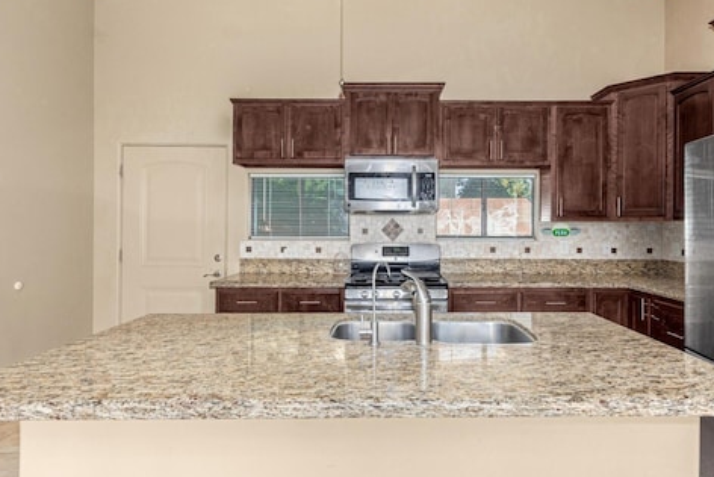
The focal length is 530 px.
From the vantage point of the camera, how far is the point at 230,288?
3954mm

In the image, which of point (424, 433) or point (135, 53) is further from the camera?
point (135, 53)

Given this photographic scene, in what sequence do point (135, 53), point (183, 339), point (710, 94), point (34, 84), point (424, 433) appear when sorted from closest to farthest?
point (424, 433) < point (183, 339) < point (710, 94) < point (34, 84) < point (135, 53)

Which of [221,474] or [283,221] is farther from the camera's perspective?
[283,221]

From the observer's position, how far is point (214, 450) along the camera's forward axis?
1464 millimetres

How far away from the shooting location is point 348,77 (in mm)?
4465

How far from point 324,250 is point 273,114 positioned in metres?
1.20

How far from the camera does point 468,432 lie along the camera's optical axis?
4.77 ft

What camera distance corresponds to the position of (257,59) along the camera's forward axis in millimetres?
4514

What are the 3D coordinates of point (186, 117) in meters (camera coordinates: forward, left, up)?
(4.55, 1.44, 1.03)

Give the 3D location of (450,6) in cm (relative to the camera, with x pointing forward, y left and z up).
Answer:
(442, -80, 199)

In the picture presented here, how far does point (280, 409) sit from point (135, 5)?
443 centimetres

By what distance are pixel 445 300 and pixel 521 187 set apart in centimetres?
135

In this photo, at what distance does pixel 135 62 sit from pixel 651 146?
13.8 ft

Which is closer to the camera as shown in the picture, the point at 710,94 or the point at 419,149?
the point at 710,94

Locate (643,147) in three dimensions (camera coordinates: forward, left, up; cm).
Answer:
(382, -214, 68)

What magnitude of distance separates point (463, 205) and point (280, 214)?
157 centimetres

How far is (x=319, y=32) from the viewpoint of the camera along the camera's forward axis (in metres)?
4.47

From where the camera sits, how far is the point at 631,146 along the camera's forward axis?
3.86m

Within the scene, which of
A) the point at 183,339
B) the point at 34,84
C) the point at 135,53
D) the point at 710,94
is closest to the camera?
the point at 183,339

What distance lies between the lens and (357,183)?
406 centimetres

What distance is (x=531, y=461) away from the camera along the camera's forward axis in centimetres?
145

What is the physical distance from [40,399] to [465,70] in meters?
4.00
